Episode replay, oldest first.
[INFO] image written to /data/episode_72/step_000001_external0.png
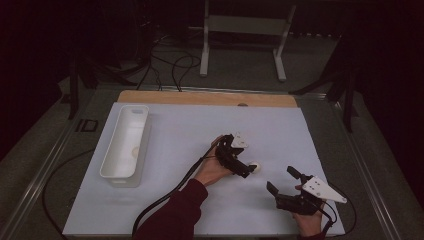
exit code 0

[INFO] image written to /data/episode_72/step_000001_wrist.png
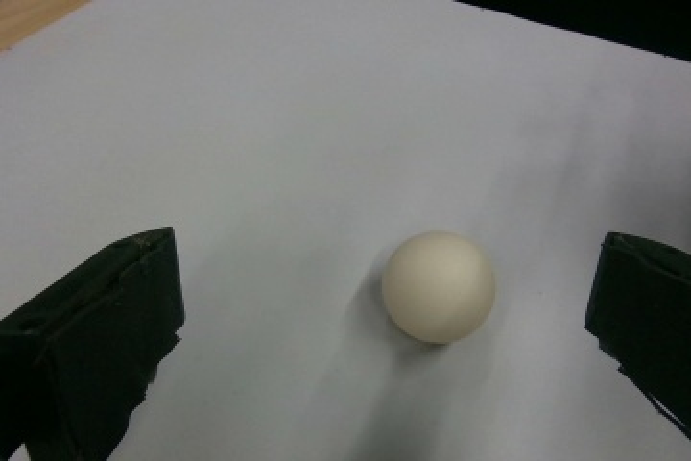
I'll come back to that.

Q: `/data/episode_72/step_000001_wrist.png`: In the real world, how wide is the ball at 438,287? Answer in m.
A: 0.038 metres.
